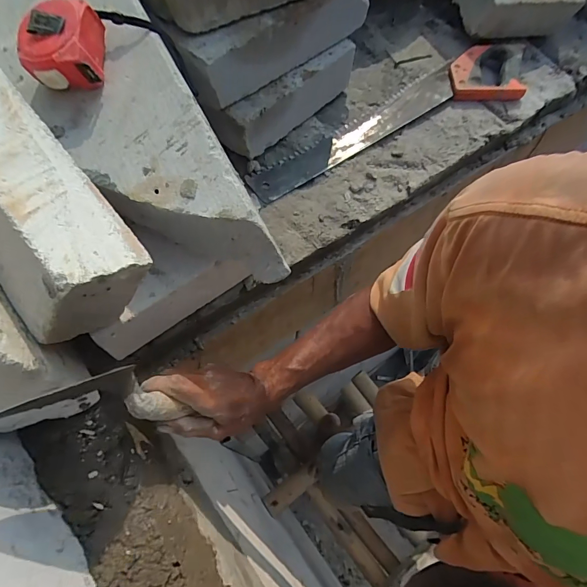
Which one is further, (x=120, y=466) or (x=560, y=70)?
(x=560, y=70)

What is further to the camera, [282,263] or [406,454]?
[406,454]

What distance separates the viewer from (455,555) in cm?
47.2

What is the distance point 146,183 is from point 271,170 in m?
0.277

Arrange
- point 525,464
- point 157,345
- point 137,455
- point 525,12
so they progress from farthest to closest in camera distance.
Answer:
point 525,12 → point 157,345 → point 137,455 → point 525,464

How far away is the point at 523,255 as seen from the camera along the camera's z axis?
218mm

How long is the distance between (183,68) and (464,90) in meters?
0.506

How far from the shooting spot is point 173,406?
38.1 centimetres

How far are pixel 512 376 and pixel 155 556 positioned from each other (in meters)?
0.350

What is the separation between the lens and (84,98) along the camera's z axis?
1.257ft

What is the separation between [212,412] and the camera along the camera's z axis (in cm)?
39.2

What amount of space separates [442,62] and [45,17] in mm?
659

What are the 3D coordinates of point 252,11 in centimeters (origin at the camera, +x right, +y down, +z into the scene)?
(-5.4, -36.9, 49.3)

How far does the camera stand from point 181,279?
1.334ft

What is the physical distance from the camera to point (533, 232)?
211 millimetres

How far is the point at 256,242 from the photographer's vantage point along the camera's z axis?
0.348m

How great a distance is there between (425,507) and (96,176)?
1.751 feet

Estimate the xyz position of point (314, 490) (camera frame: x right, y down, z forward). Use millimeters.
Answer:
(79, 725, 1386)

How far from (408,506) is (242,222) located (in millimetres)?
418

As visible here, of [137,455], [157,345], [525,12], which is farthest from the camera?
[525,12]

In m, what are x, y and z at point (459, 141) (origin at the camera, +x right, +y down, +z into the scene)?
(0.282, -0.258, 0.640)

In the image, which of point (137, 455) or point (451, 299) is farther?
point (137, 455)

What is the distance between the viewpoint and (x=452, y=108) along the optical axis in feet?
2.201
